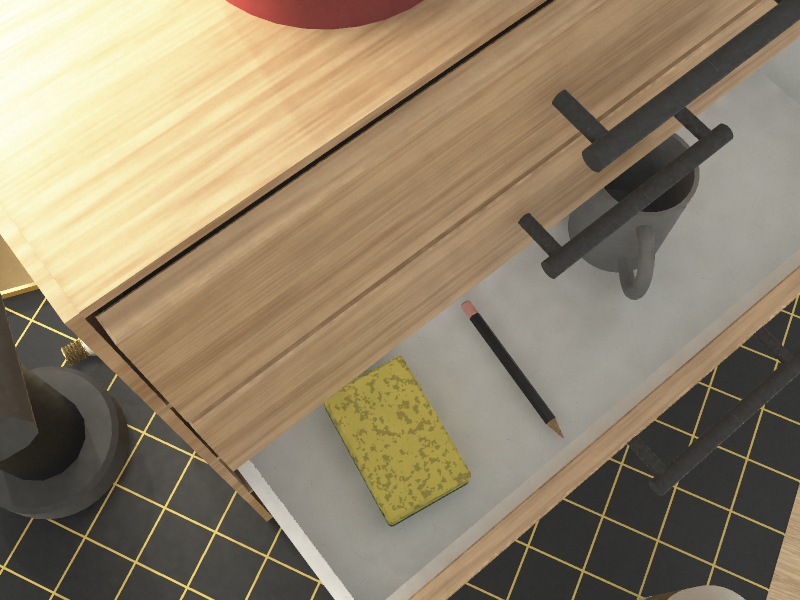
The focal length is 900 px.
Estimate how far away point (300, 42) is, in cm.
30.8
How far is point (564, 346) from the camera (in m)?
0.615
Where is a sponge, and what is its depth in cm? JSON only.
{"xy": [397, 441], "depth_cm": 56.6}
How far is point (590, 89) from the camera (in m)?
0.386
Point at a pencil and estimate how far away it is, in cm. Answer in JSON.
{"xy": [511, 366], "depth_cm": 60.1}
